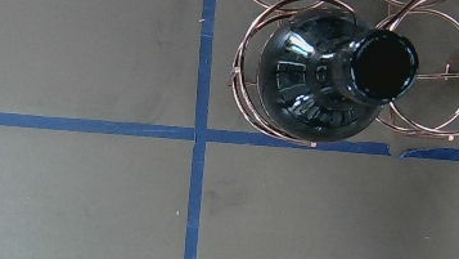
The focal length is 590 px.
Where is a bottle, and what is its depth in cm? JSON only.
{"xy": [338, 75], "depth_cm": 23.9}
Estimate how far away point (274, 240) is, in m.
0.49
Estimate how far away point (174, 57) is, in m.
0.47
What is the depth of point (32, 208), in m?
0.48
